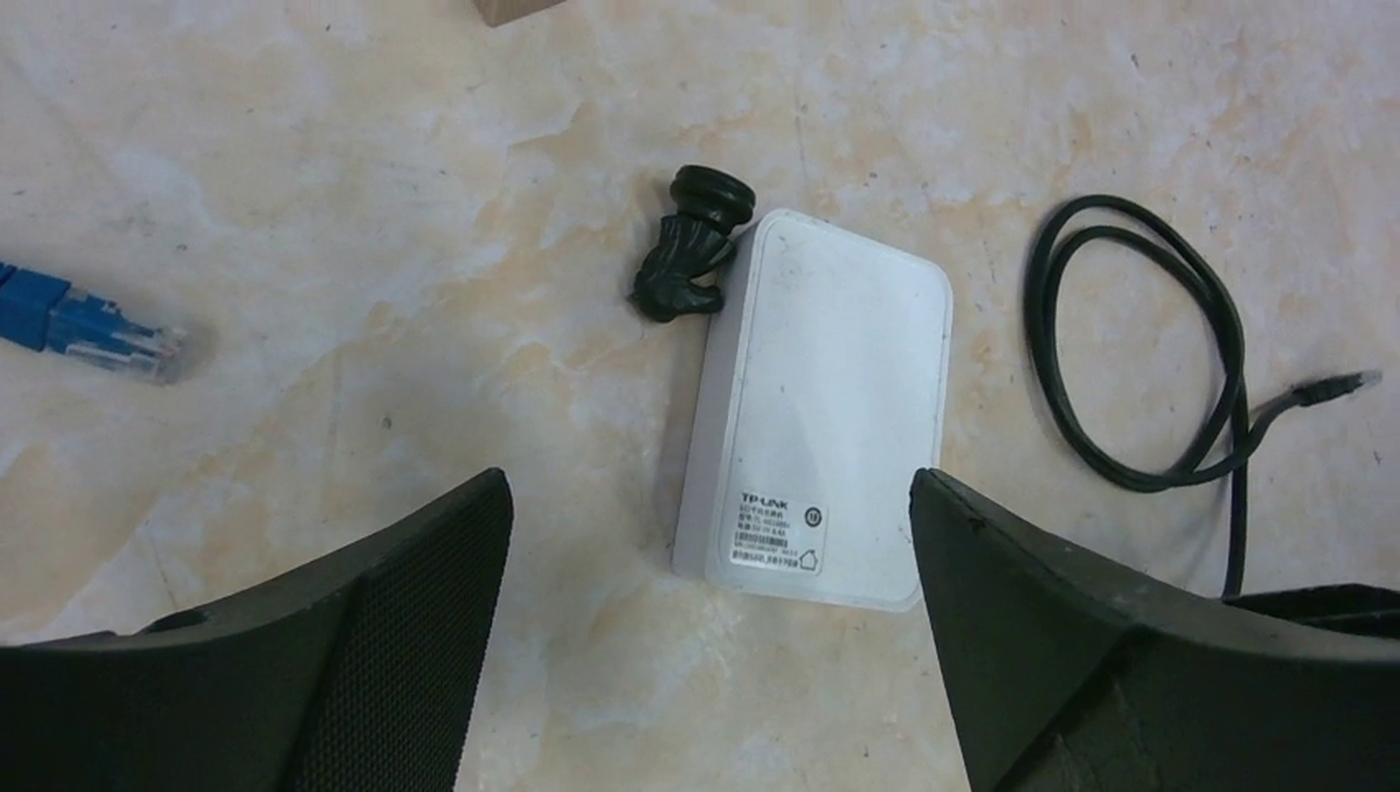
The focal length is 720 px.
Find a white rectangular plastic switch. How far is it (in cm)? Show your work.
Position in the image: (824, 380)
Edge pixels: (793, 598), (849, 233)
Apparent size = √((849 - 793)² + (598 - 233)²) = 369 px
Actual size ≈ 10.2 cm
Distance = focal length · actual size / apparent size = 720 · 10.2 / 369 = 19.9 cm
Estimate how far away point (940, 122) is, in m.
0.256
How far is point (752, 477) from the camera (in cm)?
18.1
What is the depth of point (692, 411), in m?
0.202
